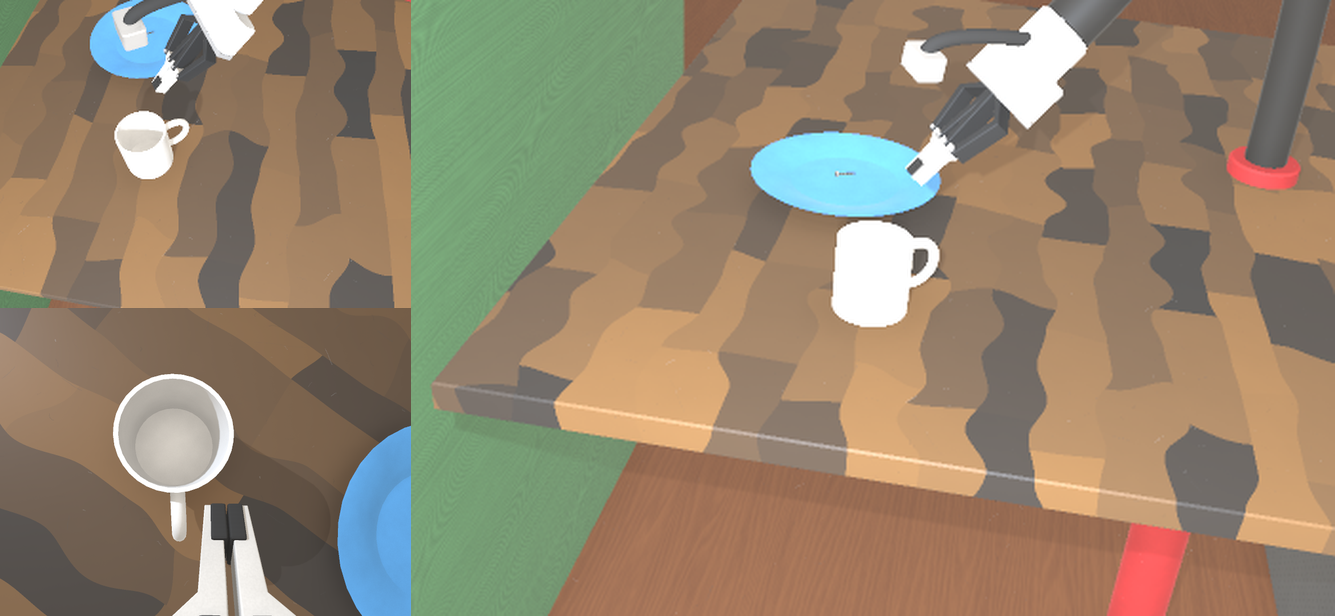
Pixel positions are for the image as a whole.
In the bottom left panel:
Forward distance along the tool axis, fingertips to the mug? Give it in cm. 12.3 cm
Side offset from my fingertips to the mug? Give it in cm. left by 3.7 cm
